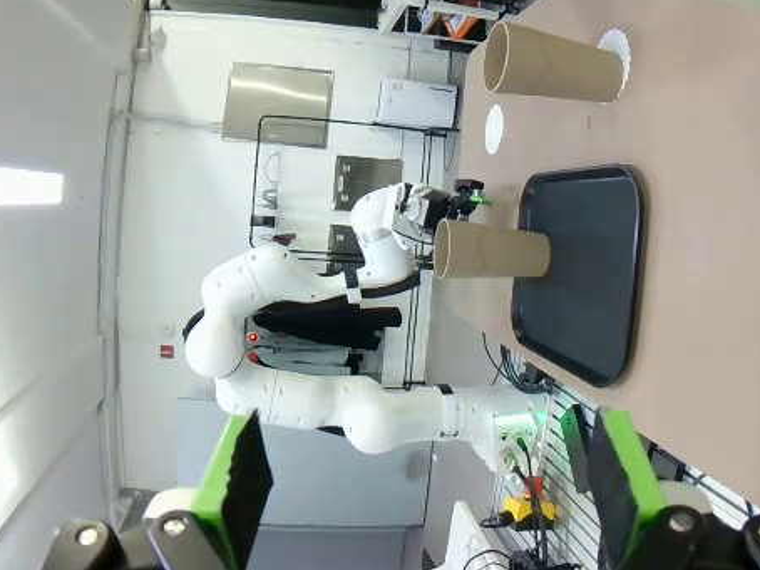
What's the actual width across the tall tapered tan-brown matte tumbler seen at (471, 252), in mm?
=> 69
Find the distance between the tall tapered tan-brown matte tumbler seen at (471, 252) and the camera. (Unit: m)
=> 0.819
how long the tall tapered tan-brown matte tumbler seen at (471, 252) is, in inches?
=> 6.6
